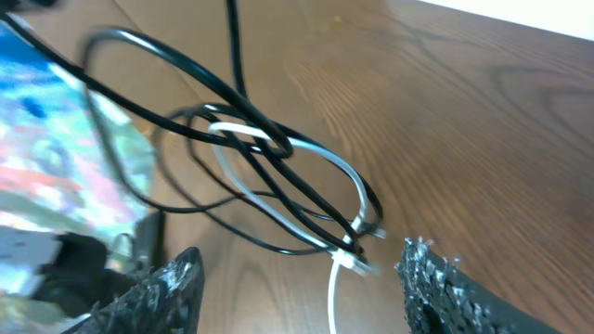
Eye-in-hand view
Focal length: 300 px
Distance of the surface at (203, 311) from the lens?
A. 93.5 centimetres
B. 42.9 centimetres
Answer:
B.
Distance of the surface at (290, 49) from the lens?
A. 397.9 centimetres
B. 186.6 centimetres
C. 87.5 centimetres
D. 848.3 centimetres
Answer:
C.
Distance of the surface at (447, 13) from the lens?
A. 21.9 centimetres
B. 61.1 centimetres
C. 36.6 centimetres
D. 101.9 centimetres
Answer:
B.
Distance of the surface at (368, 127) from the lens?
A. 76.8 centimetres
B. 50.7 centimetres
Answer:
B.
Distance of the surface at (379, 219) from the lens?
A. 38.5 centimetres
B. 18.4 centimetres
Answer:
A.
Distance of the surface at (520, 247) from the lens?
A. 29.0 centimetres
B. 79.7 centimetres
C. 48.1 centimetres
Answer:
A.
